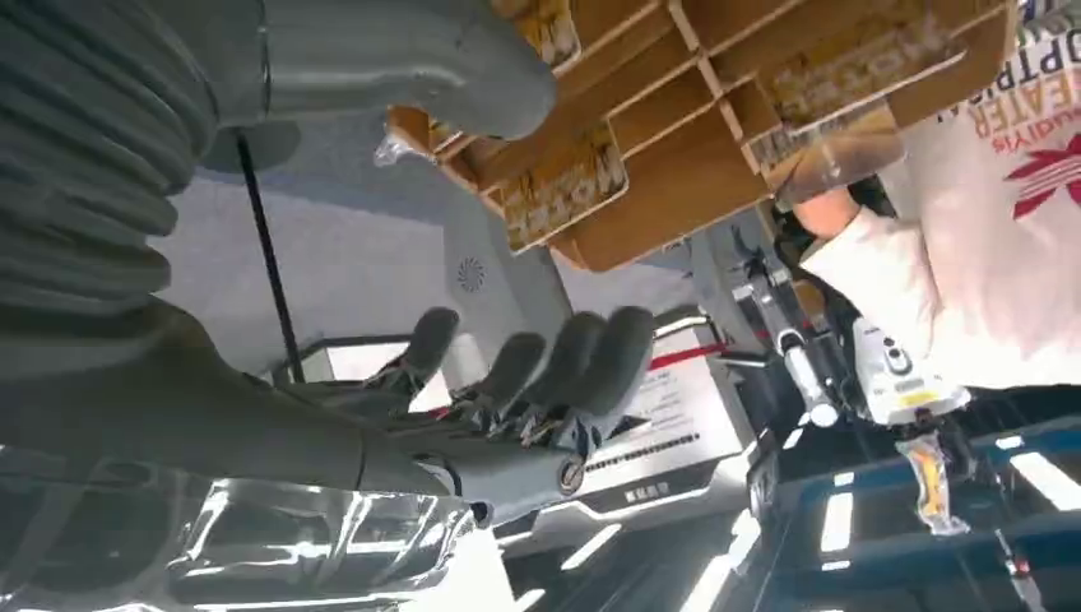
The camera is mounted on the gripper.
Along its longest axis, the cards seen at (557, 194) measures 54 mm.
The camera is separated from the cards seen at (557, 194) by 220 mm.
